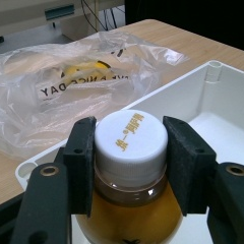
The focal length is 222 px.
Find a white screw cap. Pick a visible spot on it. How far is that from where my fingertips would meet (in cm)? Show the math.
Where the fingertips would meet: pixel (124, 136), depth ≈ 11.4 cm
White screw cap: pixel (130, 139), depth ≈ 8.7 cm
Ahead = object depth − fingertip depth = 8.7 − 11.4 = -2.7 cm
Right of the fingertips ≈ 0.0 cm
Down from the fingertips ≈ -0.1 cm
Total distance = √(ahead² + right² + down²) = √((-2.7)² + 0.0² + (-0.1)²) = 2.7 cm
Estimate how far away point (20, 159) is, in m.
0.21
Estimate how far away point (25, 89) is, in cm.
29.0
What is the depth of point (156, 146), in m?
0.08
